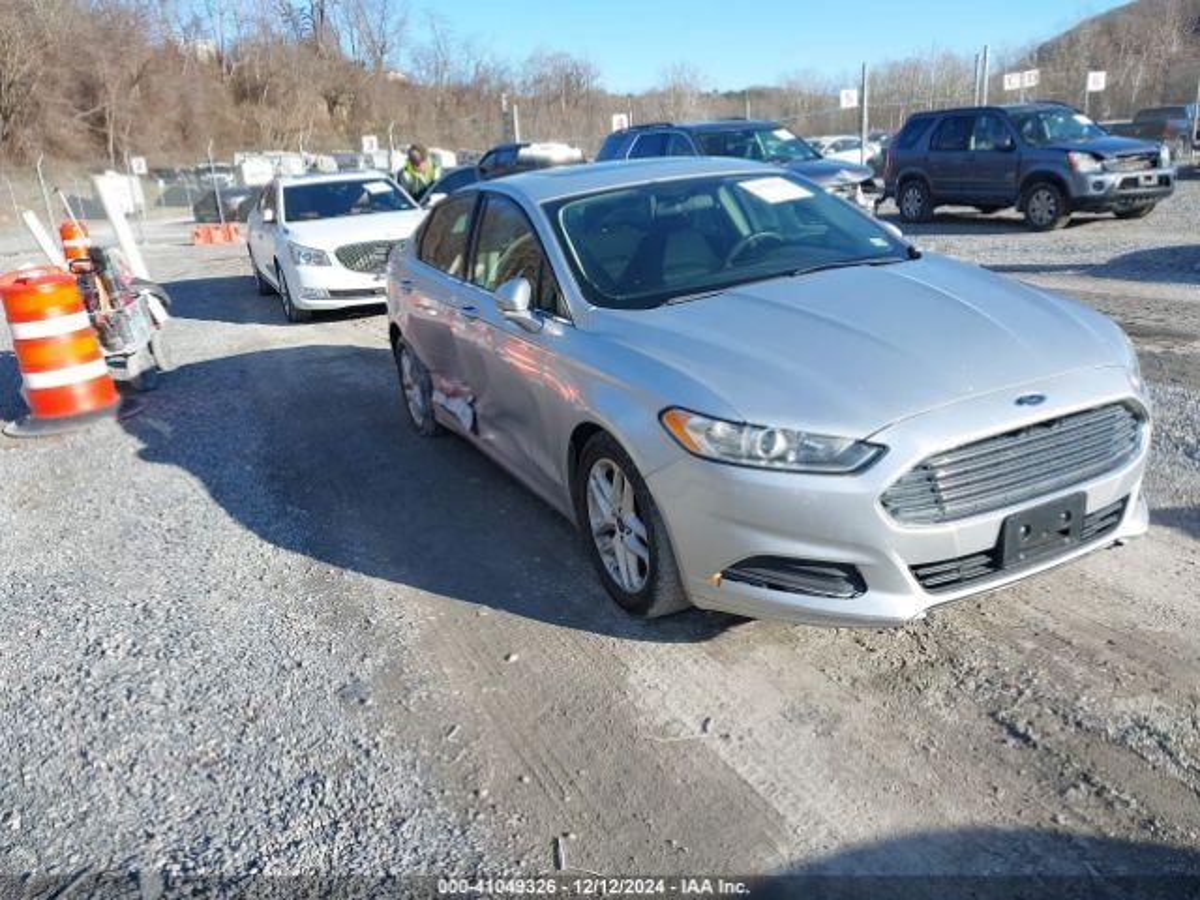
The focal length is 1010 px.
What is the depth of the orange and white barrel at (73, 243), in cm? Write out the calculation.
Opposite edges: (68, 218), (68, 262)
True size ≈ 36.4 cm
Size in the image = 262 - 218 = 44 px
Distance from the camera = focal length · true size / size in the image = 1010 · 36.4 / 44 = 835.5 cm
